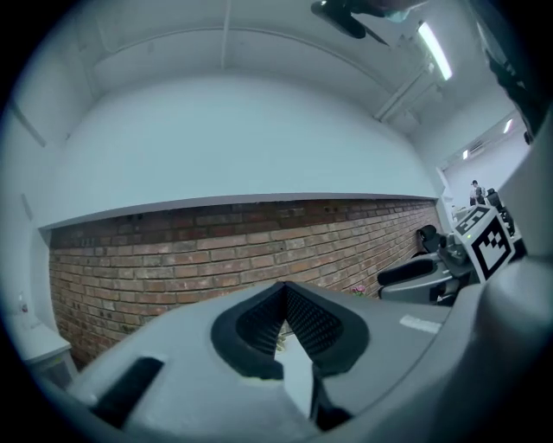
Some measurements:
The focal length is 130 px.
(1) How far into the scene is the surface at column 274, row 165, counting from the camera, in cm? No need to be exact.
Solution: I'd say 61 cm.
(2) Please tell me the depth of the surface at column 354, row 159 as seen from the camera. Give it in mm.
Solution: About 838 mm.
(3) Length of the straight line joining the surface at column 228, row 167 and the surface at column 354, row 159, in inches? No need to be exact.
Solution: About 34 in.
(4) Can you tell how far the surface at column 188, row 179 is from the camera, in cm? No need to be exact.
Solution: The surface at column 188, row 179 sits about 48 cm away.
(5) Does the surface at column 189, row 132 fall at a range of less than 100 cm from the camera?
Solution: yes
